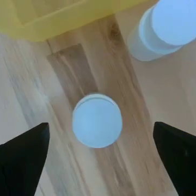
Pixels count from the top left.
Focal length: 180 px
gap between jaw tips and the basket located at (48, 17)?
3.4in
